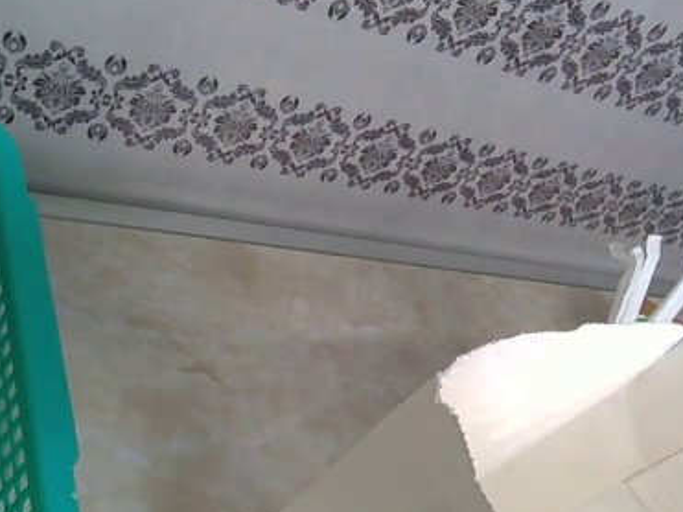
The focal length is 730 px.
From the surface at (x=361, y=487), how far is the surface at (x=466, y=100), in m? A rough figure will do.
They're about 0.42 m apart.
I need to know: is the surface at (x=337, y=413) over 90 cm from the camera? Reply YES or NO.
NO
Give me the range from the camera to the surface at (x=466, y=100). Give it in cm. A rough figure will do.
Looks like 55 cm.
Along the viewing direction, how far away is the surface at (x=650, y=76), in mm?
Maybe 582 mm.
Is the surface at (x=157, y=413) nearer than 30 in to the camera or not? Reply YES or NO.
YES
